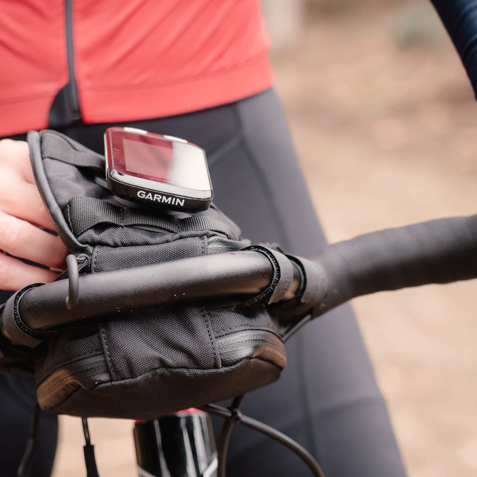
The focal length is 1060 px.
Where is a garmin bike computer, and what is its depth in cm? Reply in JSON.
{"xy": [157, 170], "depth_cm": 51.2}
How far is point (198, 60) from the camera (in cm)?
66.6
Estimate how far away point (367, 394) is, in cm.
67.2
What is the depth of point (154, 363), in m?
0.473
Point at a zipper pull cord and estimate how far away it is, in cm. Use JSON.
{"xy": [30, 447], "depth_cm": 57.4}
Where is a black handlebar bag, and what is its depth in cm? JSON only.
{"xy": [148, 335], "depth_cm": 47.7}
